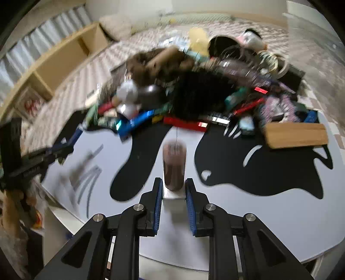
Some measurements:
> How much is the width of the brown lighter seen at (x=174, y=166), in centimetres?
About 1.7 centimetres, judging by the image.
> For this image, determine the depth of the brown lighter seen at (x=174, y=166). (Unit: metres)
The depth is 0.097 metres.
